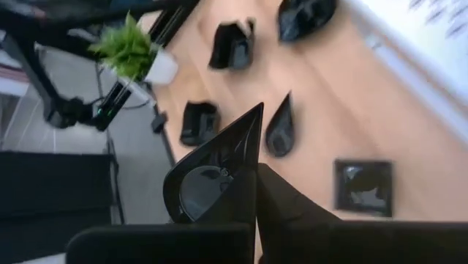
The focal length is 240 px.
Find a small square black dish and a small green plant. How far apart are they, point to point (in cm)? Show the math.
Small square black dish: at (363, 176), depth ≈ 27.3 cm
Small green plant: at (126, 48), depth ≈ 45.0 cm
Offset in the image plane ≈ 41.2 cm
Depth offset = 45.0 − 27.3 = 17.7 cm
Straight-line distance = √(offset in the image plane² + depth offset²) = √(41.2² + 17.7²) = 44.8 cm
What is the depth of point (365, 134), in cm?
28.7
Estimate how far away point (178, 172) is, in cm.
12.5
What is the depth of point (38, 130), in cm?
397.5
